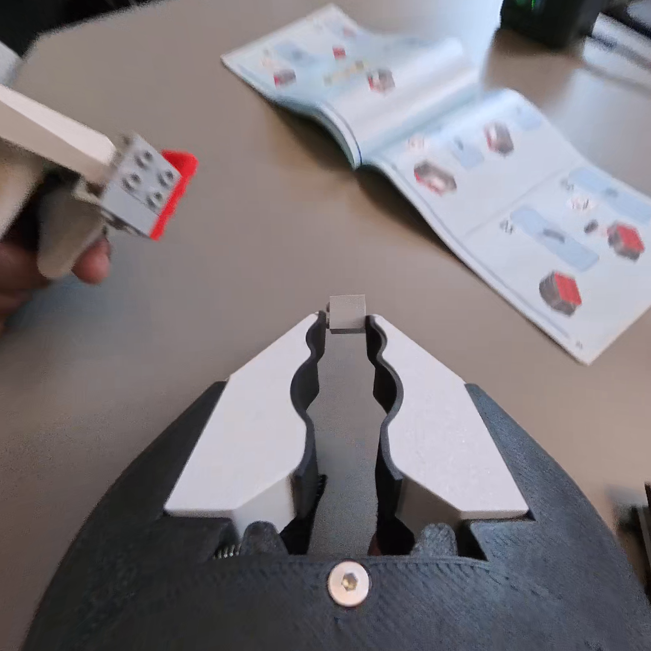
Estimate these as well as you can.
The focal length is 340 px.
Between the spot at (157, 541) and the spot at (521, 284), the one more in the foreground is the spot at (157, 541).
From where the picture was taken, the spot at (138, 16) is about 0.389 metres away.
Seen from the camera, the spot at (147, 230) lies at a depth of 0.120 metres.
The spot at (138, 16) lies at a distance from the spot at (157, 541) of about 0.506 metres.
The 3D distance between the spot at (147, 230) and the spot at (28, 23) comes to 0.172 metres.
